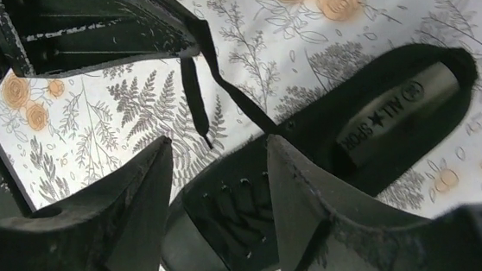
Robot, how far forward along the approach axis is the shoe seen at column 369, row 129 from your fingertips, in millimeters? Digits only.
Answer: 60
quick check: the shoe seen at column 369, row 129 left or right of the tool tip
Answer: right
